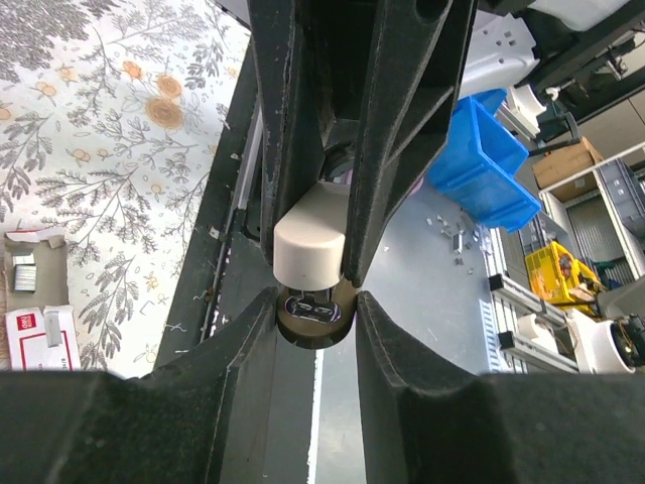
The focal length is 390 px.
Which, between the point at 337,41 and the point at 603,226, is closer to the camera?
the point at 337,41

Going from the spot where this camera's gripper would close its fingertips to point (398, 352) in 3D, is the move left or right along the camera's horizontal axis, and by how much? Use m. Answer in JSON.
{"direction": "right", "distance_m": 0.020}

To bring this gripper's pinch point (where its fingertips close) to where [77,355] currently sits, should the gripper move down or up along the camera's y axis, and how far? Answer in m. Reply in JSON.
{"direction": "down", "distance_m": 0.057}

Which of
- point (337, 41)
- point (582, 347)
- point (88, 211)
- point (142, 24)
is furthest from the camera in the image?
point (582, 347)

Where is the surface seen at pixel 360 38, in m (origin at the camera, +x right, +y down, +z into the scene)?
(0.013, -0.075, 0.139)

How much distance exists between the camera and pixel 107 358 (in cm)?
29.8

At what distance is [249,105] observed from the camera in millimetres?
516

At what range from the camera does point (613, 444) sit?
1.23 inches

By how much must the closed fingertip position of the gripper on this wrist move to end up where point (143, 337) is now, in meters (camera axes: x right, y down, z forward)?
(-0.145, 0.055, 0.171)

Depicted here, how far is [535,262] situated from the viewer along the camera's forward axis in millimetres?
3193

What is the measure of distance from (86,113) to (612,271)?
4.615 meters

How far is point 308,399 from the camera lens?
0.073m

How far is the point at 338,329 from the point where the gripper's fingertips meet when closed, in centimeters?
4.8

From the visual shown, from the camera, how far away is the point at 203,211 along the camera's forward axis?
1.372 feet

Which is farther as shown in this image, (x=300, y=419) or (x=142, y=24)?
(x=142, y=24)

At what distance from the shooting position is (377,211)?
0.124 meters

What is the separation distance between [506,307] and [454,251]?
16.6cm

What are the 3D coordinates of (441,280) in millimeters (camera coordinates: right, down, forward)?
(190, 55, 637)

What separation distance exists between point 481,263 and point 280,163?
2.310 feet

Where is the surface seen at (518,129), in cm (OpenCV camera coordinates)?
(64.5, -39.2, 129.7)

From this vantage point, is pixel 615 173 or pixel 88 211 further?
pixel 615 173

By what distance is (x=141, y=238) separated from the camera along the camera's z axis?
1.153ft

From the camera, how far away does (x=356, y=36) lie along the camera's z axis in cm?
13.9

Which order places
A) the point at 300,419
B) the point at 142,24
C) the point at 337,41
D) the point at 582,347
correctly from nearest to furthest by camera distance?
the point at 300,419 → the point at 337,41 → the point at 142,24 → the point at 582,347

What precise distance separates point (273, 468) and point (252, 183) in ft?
1.375

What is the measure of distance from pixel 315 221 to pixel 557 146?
2.229 metres

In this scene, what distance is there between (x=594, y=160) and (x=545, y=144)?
2224mm
